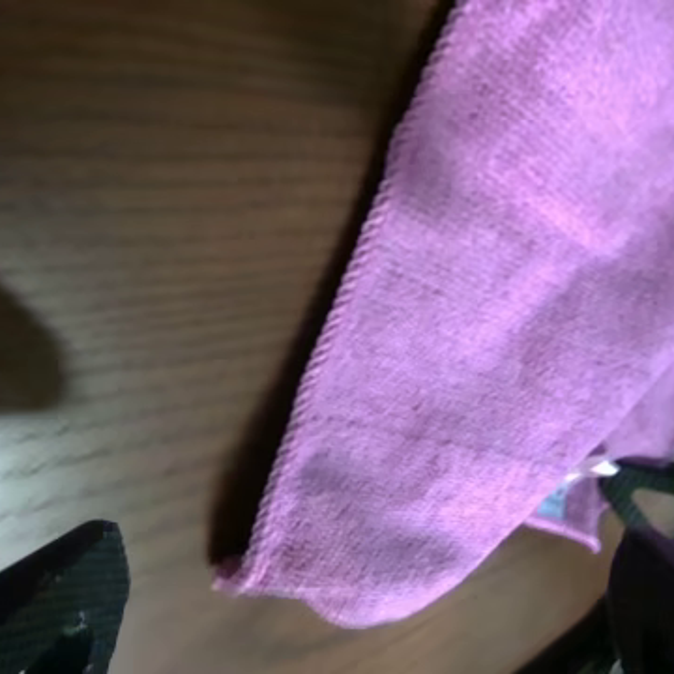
**The cloth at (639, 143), relative to the gripper: left side or right side?**
right

**How far forward is the cloth, measured from the fingertips along where the gripper points? Report lengths in centimeters. Leave out the unit.**
11.2

**Up or down from the gripper's aim in the wrist cam: how far to the cloth? Report lengths in centimeters.**
4.6 up

